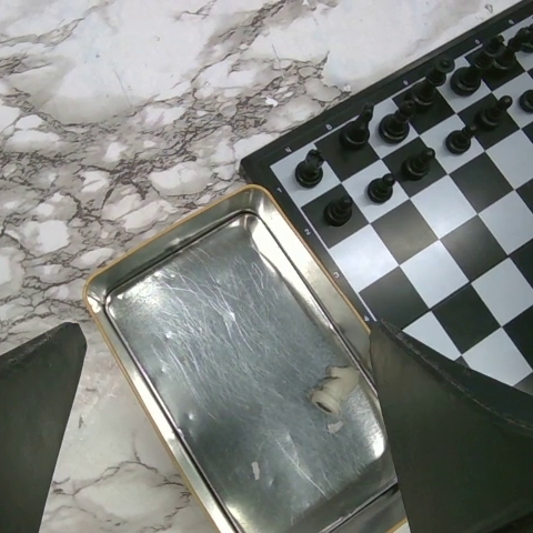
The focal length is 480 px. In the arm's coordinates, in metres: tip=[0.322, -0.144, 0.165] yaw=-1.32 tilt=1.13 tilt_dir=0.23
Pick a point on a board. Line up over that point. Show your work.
Board: at (520, 250)
Where the gripper would land: (225, 365)
Error right in the picture ≈ 0.184 m
Error up in the picture ≈ 0.070 m
Picture right, in the arm's axes = (cos(yaw), sin(yaw)) = (cos(-1.32), sin(-1.32)) = (0.248, -0.969)
Picture up, in the arm's axes = (-sin(yaw), cos(yaw)) = (0.969, 0.248)
Move = error right * picture right + error up * picture up = 0.184 * (0.248, -0.969) + 0.070 * (0.969, 0.248) = (0.113, -0.161) m
New position = tip + move = (0.322, -0.144) + (0.113, -0.161) = (0.435, -0.305) m
Length of the move = sqrt(0.113^2 + (-0.161)^2) = 0.197 m
Lined up before the move (within 0.02 m)? 0.197 >= 0.02, so no
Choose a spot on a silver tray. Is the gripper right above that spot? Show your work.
Silver tray: at (229, 322)
Where the gripper would land: (225, 365)
Error right in the picture ≈ 0.003 m
Error up in the picture ≈ 0.026 m
Picture right, in the arm's axes = (cos(yaw), sin(yaw)) = (cos(-1.32), sin(-1.32)) = (0.248, -0.969)
Picture up, in the arm's axes = (-sin(yaw), cos(yaw)) = (0.969, 0.248)
Move = error right * picture right + error up * picture up = 0.003 * (0.248, -0.969) + 0.026 * (0.969, 0.248) = (0.026, 0.004) m
New position = tip + move = (0.322, -0.144) + (0.026, 0.004) = (0.348, -0.140) m
Length of the move = sqrt(0.026^2 + 0.004^2) = 0.026 m
Lined up (within 0.02 m)? 0.026 >= 0.02, so no
